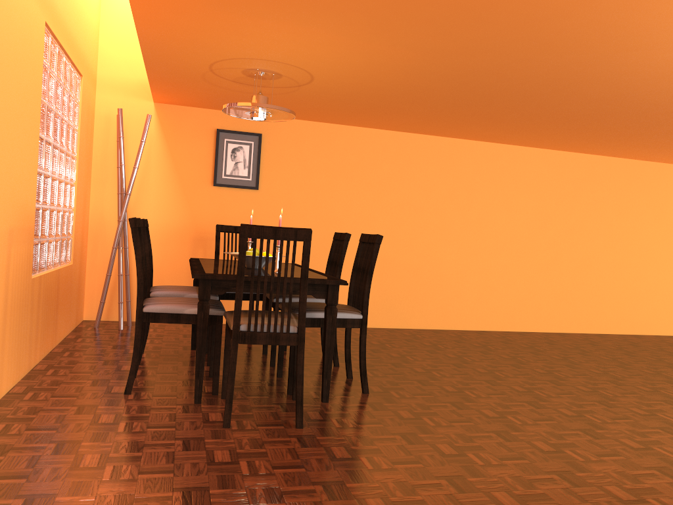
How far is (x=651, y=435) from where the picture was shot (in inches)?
100

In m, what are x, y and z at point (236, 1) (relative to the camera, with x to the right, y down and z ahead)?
(-0.41, -1.03, 2.40)

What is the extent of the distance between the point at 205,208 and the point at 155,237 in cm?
45

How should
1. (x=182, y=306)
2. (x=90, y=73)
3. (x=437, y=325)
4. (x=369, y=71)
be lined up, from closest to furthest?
(x=182, y=306) < (x=369, y=71) < (x=90, y=73) < (x=437, y=325)

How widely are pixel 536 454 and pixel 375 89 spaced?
2.36m

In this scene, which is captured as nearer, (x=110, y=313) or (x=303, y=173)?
(x=110, y=313)

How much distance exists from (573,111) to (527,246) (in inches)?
69.9

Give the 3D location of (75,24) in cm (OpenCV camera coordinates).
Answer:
(-158, -138, 353)

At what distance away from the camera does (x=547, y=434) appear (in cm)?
246

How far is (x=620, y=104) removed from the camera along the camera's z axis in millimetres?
3642

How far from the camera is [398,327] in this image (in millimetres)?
5132

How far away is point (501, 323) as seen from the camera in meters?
5.39

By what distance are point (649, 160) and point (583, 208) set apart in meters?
0.83

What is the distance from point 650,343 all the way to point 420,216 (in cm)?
239

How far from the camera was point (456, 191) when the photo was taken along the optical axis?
17.1 feet

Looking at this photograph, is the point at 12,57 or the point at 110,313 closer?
the point at 12,57

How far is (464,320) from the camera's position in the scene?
5295 mm

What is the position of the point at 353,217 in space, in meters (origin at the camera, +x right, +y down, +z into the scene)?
(0.15, -0.30, 4.98)

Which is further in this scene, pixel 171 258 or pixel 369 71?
pixel 171 258

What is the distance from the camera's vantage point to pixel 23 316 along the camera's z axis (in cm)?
273

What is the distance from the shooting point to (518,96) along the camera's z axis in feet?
11.9

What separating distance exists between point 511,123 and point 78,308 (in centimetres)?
349

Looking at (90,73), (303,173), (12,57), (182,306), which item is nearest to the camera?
(12,57)
